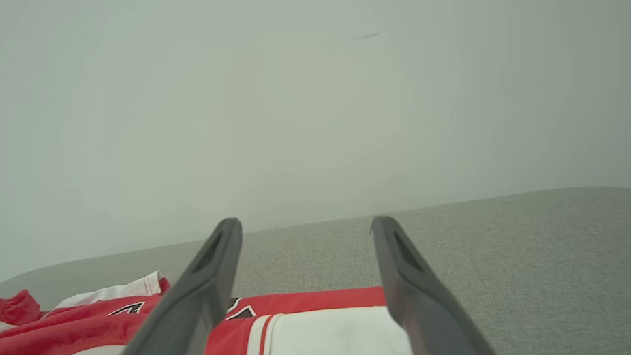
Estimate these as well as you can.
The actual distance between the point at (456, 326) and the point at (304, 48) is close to 52 cm.
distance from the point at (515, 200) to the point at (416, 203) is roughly 18 cm
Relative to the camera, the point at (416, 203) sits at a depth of 60 cm.
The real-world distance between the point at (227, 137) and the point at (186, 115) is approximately 8 cm.
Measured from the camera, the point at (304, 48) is 53 cm away.
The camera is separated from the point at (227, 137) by 60 cm.
